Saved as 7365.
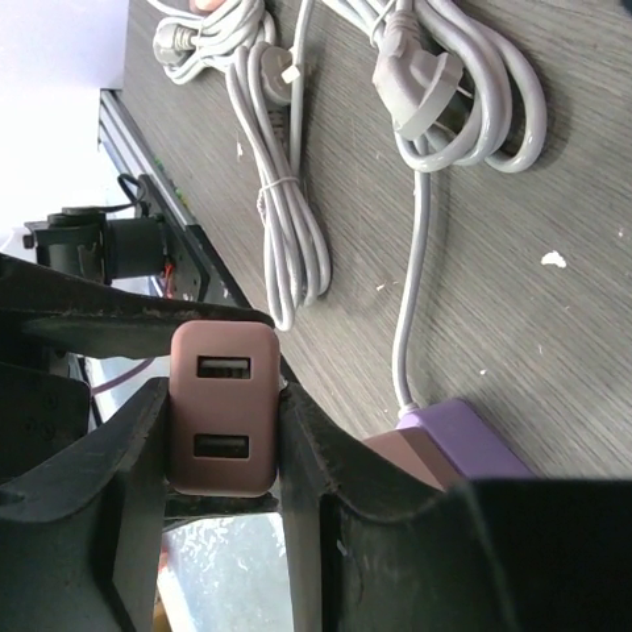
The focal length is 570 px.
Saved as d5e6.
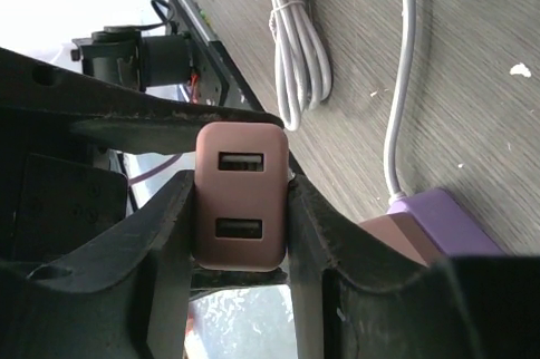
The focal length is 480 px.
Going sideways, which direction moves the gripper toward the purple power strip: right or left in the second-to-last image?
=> right
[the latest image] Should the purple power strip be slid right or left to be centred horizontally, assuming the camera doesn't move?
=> left
